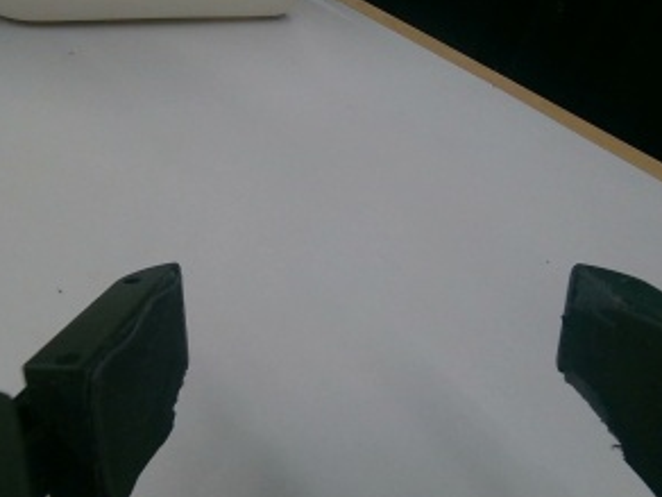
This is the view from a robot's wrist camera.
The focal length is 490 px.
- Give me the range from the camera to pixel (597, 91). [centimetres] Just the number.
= 146.9
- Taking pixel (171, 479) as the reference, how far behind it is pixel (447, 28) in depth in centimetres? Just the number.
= 131.4
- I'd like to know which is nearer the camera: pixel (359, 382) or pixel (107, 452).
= pixel (107, 452)
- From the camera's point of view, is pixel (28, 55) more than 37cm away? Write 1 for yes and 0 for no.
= 0
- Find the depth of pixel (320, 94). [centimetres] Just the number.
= 33.3
